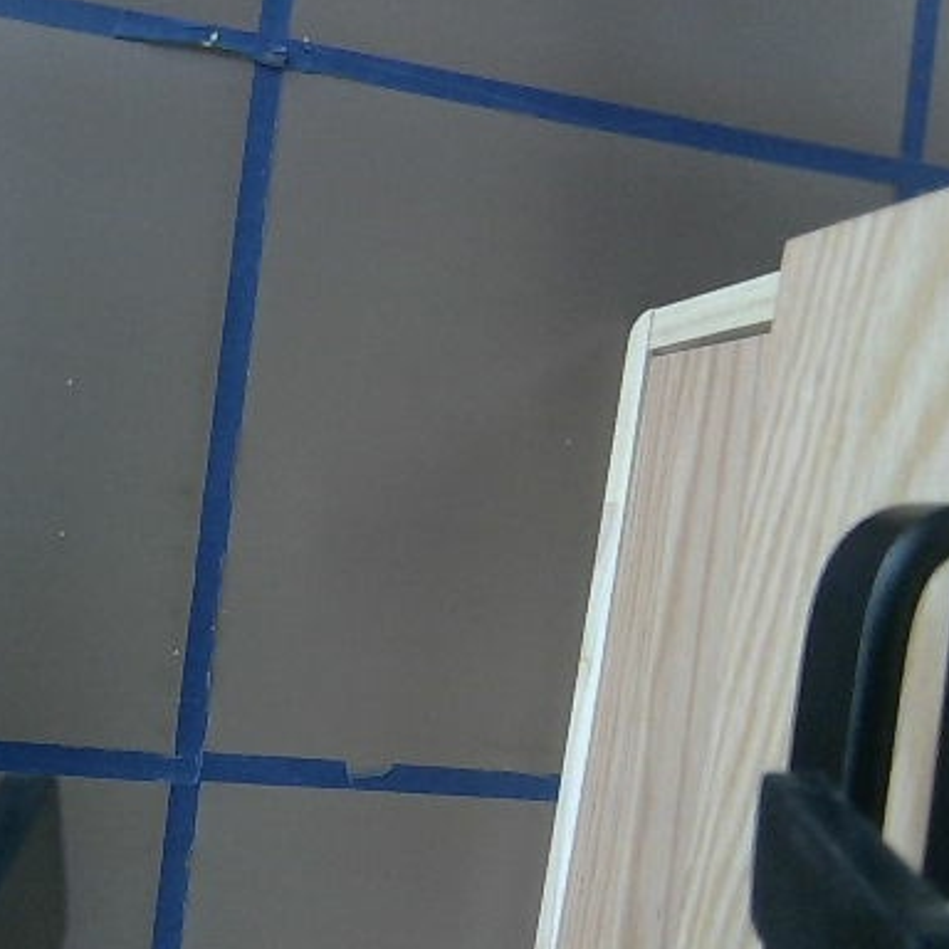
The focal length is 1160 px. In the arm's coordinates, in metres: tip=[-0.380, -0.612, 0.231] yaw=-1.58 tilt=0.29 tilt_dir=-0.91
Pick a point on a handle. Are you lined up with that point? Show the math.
Handle: pixel (893, 611)
Spot straight below the gripper: (217, 632)
Gap right in the image ~ 0.066 m
Gap up in the image ~ 0.027 m
Image right, in the arm's axes = (cos(yaw), sin(yaw)) = (cos(-1.58), sin(-1.58)) = (-0.009, -1.000)
Image up, in the arm's axes = (-sin(yaw), cos(yaw)) = (1.000, -0.009)
Move = gap right * image right + gap up * image up = 0.066 * (-0.009, -1.000) + 0.027 * (1.000, -0.009) = (0.026, -0.066) m
New position = tip + move = (-0.380, -0.612) + (0.026, -0.066) = (-0.354, -0.678) m
Length of the move = sqrt(0.026**2 + (-0.066)**2) = 0.071 m
Lined up (within 0.02 m)? 0.071 >= 0.02, so no
